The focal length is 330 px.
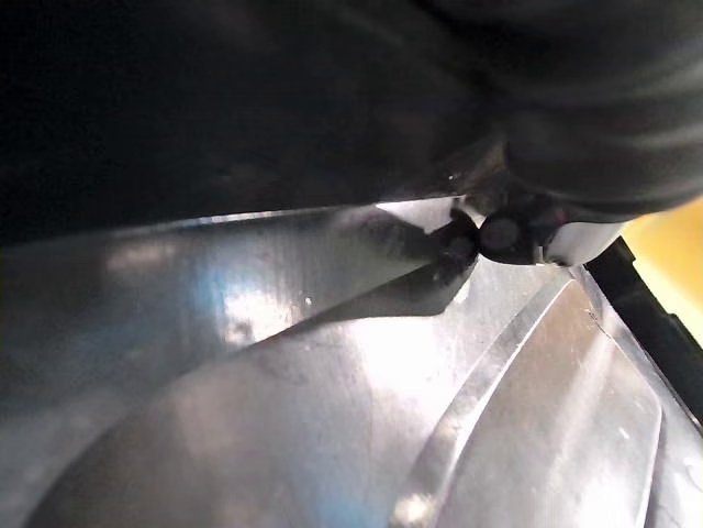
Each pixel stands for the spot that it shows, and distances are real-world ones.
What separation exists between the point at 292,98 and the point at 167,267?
4.2cm

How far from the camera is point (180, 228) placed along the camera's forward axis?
63 millimetres

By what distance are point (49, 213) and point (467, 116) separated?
108 millimetres

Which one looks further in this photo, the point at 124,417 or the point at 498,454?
the point at 498,454

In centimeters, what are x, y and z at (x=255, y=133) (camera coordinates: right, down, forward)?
(-2.3, -3.0, 6.9)

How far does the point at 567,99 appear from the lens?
7.1 centimetres

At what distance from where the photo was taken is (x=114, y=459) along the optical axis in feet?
0.214

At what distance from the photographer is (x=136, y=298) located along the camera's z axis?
66 millimetres

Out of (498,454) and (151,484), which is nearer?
(151,484)

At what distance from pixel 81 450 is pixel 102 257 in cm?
3.8

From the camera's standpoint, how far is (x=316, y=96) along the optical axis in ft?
0.230

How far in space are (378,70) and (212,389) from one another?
0.279ft

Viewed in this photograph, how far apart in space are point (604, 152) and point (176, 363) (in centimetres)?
11.3

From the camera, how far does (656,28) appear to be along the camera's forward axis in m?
0.044

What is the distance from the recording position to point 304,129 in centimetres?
7.5

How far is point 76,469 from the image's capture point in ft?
0.209

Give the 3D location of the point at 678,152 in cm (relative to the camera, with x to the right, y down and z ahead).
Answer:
(6.1, -2.4, 6.3)

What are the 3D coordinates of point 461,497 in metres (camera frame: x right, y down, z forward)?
(0.031, 0.068, 0.102)

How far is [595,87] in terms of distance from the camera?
6.3 cm

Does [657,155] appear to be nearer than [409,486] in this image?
Yes

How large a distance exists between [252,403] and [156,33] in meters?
0.084
